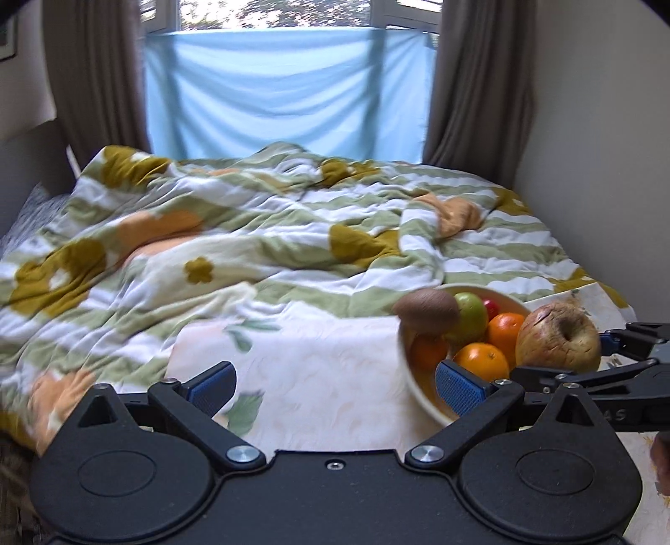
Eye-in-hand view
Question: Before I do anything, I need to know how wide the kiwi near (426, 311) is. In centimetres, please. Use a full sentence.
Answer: The physical width of the kiwi near (426, 311) comes out to 4.0 centimetres.

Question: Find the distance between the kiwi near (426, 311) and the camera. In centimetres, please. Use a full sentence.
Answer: Seen from the camera, the kiwi near (426, 311) lies at a depth of 26.5 centimetres.

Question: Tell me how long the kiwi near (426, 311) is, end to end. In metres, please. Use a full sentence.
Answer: Tip to tip, the kiwi near (426, 311) measures about 0.061 metres.

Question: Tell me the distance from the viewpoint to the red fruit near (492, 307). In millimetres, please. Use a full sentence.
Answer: Measured from the camera, the red fruit near (492, 307) is 316 millimetres away.

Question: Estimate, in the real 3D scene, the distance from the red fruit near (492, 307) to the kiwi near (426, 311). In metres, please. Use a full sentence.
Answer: The estimated distance from the kiwi near (426, 311) to the red fruit near (492, 307) is 0.107 metres.

